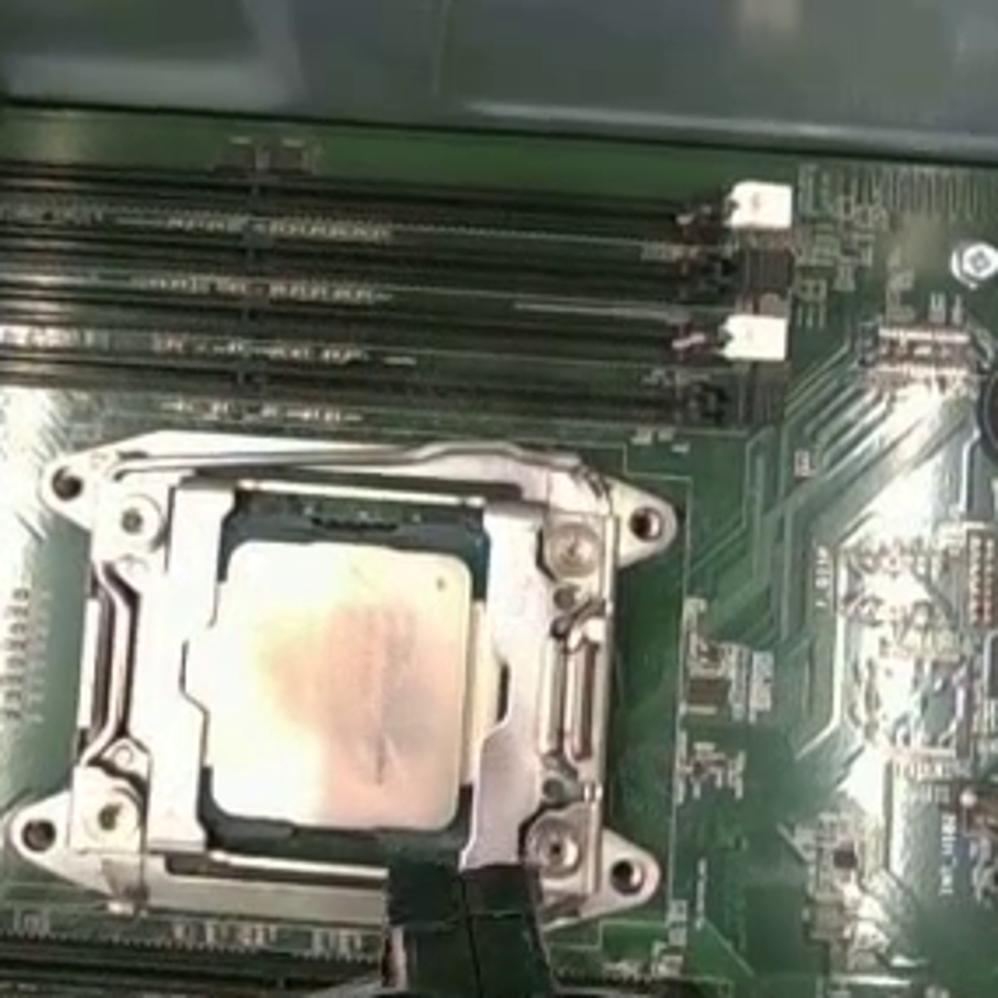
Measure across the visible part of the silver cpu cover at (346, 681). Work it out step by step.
Real span ≈ 8.2 cm
Endpoints: (84, 670), (606, 692)
Span in pixels = √((606 − 84)² + (692 − 670)²) = 522 px
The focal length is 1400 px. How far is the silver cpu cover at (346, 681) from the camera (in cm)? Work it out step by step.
Distance = focal length × real span ÷ span in pixels = 1400 × 8.2 ÷ 522 = 22.0 cm
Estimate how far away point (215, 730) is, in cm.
21.6
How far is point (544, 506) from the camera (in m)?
0.22
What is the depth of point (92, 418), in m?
0.23
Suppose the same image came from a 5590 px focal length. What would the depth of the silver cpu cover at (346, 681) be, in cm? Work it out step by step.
Distance = focal length × real span ÷ span in pixels = 5590 × 8.2 ÷ 522 = 87.8 cm
